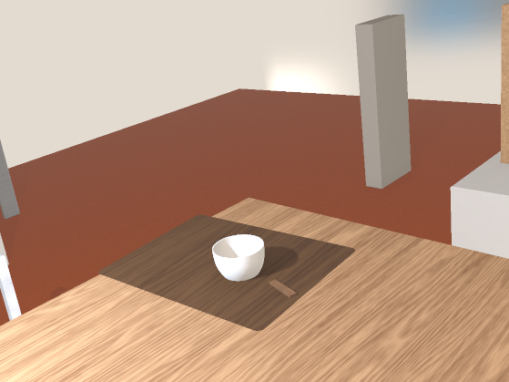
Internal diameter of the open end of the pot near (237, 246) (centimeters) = 10 centimeters
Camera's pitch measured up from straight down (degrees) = 69 deg
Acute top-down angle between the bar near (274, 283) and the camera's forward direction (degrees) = 30 deg
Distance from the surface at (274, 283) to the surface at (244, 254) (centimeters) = 12 centimeters
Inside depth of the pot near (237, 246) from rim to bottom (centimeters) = 5 centimeters
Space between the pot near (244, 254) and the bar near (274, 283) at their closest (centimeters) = 4 centimeters
